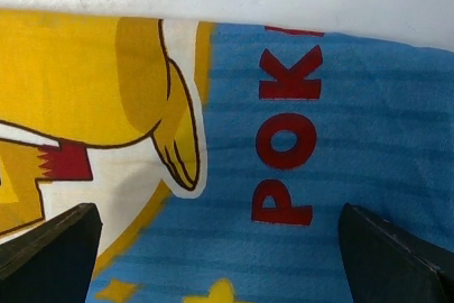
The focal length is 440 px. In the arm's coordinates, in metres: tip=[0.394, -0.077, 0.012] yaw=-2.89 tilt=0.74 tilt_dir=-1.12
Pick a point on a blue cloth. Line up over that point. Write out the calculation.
Blue cloth: at (398, 109)
Spot straight below the gripper: (219, 210)
Offset right in the picture: about 0.057 m
Offset up in the picture: about 0.035 m
Picture right, in the arm's axes = (cos(yaw), sin(yaw)) = (cos(-2.89), sin(-2.89)) = (-0.969, -0.249)
Picture up, in the arm's axes = (-sin(yaw), cos(yaw)) = (0.249, -0.969)
Move = offset right * picture right + offset up * picture up = 0.057 * (-0.969, -0.249) + 0.035 * (0.249, -0.969) = (-0.047, -0.048) m
Goal = tip + move = (0.394, -0.077) + (-0.047, -0.048) = (0.347, -0.125) m
Distance to move = sqrt((-0.047)^2 + (-0.048)^2) = 0.067 m
Lined up before moving (within 0.02 m)? 0.067 >= 0.02, so no
